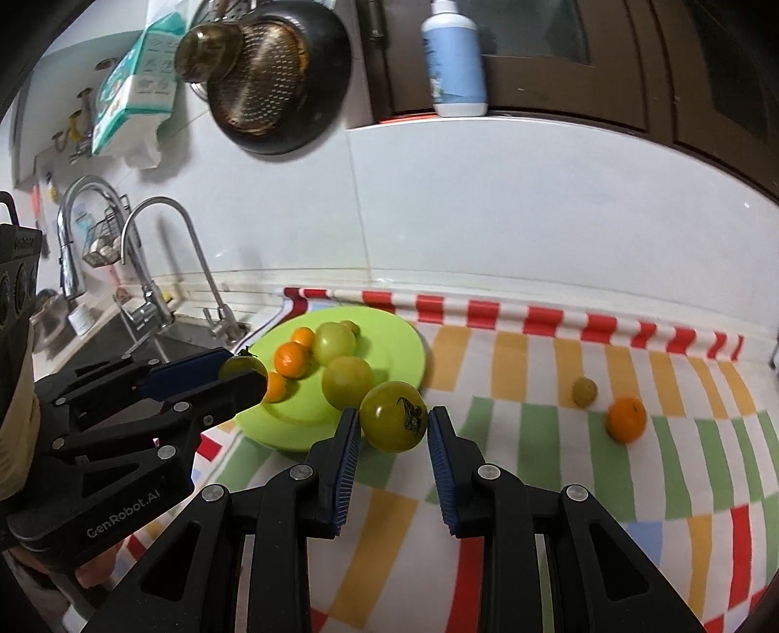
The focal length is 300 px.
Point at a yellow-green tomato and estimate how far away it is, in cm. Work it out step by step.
Position in the image: (393, 412)
Edge pixels: (382, 383), (405, 450)
Size in the image = sqrt((405 - 382)^2 + (450 - 383)^2) = 71 px
Real size: about 2.9 cm
Distance = focal length * real size / size in the image = 300 * 2.9 / 71 = 12.3 cm
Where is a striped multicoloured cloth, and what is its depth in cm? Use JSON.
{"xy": [496, 396], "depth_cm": 27.5}
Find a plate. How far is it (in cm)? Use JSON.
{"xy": [304, 418], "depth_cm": 27.4}
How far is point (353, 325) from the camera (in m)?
0.363
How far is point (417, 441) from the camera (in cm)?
11.7
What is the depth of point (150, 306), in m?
0.488
